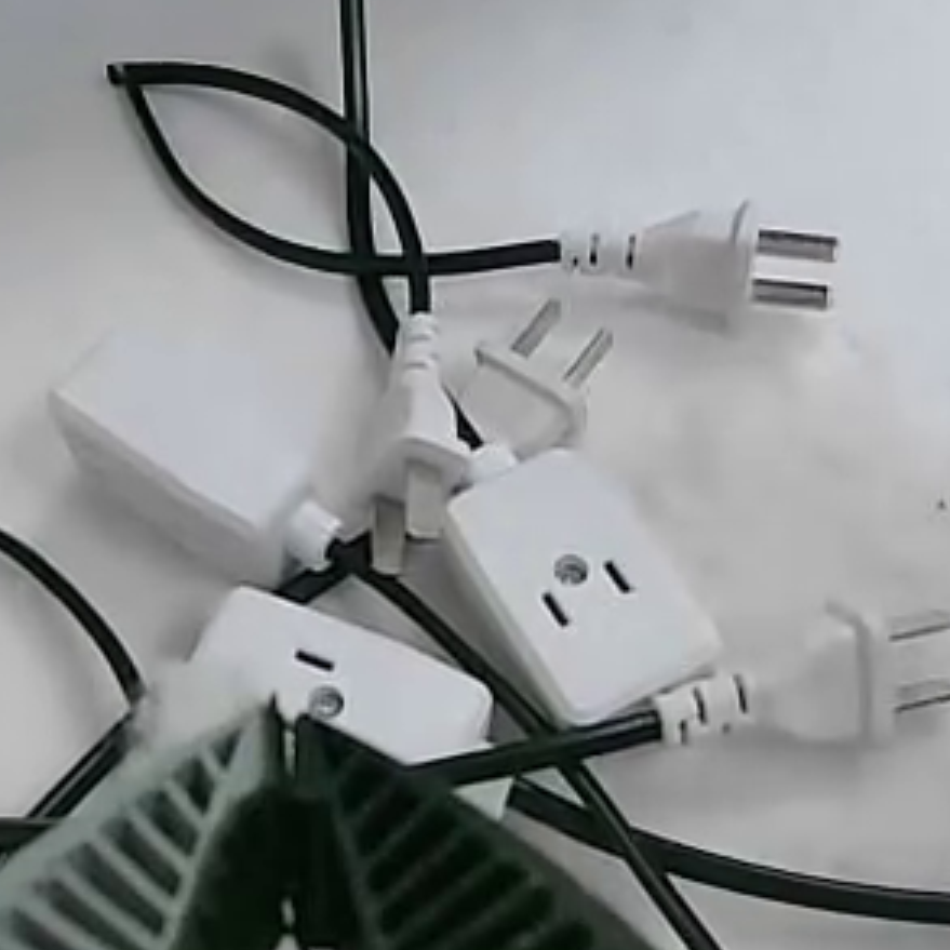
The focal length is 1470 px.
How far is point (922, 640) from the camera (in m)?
0.232
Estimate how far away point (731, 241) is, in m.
0.265
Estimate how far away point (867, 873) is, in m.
0.218
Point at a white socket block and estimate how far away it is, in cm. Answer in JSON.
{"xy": [559, 562], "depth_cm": 22.9}
